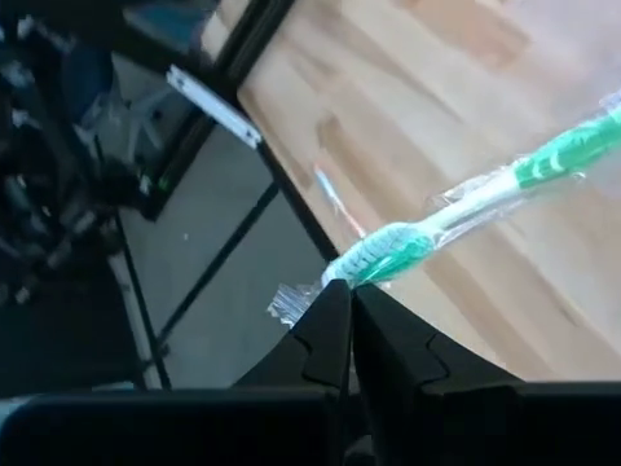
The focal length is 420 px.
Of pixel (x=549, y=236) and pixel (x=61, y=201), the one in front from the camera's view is pixel (x=549, y=236).
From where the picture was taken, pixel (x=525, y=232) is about 0.338 metres away.
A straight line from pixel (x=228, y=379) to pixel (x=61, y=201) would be 1.377 metres long.
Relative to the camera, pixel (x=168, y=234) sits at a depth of 2.317 metres.
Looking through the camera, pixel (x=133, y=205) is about 0.722 metres away.
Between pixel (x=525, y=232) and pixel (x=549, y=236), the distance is 0.017 metres.
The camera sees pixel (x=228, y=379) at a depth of 1.803 metres.
